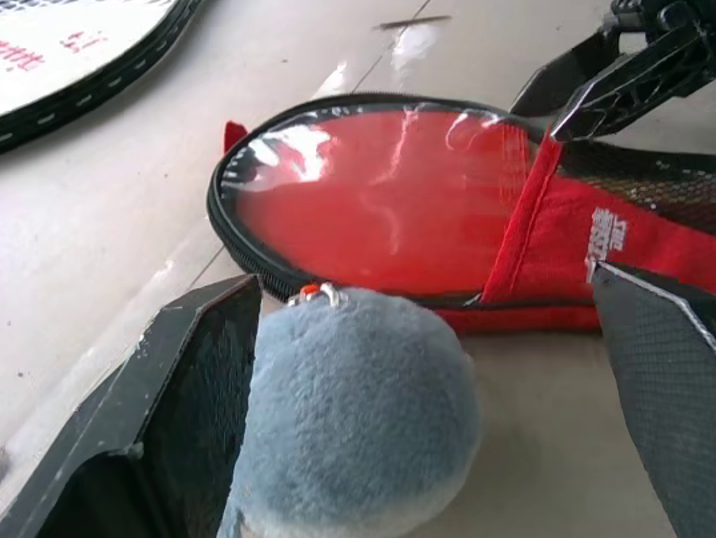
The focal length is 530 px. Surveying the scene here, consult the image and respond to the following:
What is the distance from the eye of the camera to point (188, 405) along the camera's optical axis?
67mm

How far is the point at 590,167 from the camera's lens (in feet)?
0.79

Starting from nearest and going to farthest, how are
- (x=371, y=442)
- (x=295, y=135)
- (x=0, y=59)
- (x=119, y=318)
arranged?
(x=371, y=442)
(x=119, y=318)
(x=295, y=135)
(x=0, y=59)

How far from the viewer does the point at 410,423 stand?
0.407 feet

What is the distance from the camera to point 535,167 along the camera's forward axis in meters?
0.21

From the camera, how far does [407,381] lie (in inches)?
5.06

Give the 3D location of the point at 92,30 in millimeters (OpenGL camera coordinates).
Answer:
(-193, 175, -386)

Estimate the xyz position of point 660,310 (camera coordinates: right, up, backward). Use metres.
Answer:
(0.045, -0.006, -0.075)

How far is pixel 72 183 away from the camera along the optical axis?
264 millimetres

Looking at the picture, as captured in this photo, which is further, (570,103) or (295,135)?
(295,135)

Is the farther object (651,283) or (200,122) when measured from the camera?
(200,122)

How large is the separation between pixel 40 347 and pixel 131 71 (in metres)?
0.22

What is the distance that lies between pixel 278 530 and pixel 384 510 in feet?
0.08

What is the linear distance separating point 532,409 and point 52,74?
344 millimetres

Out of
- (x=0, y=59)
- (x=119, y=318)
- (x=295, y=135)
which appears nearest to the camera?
(x=119, y=318)

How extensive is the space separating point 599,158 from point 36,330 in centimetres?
25.0

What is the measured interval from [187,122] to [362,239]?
14.9 cm

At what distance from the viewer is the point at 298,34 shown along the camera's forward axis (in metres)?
0.39

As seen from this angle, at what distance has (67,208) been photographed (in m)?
0.25

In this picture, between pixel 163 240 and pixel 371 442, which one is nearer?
pixel 371 442

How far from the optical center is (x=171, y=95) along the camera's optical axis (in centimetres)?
32.9

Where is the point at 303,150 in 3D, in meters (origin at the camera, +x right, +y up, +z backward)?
(-0.027, 0.061, -0.268)

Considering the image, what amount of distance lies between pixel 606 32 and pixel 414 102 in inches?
4.06
